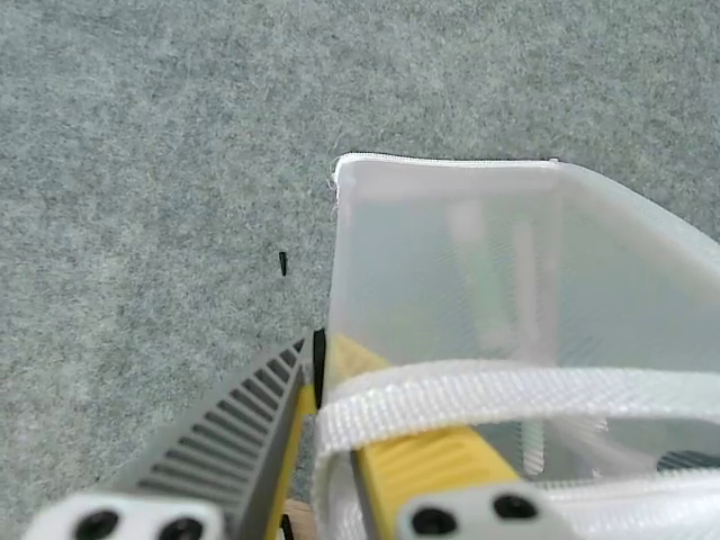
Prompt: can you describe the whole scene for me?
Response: a gripper with grey and yellow ribbed fingers is at the bottom of the view, holding the edge of a see-through white mesh pouch with a white strap. a few slim, pale items can be made out through the mesh. it's all over a grey felt-like surface, with a tiny black piece lying to the left of the pouch.

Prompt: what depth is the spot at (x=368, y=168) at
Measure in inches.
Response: ~9.9 inches

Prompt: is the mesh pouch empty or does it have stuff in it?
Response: it looks like it has a few slim things inside.

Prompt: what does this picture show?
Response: a close-up of a gripper pinching the side of a white mesh pouch on a grey fuzzy surface.

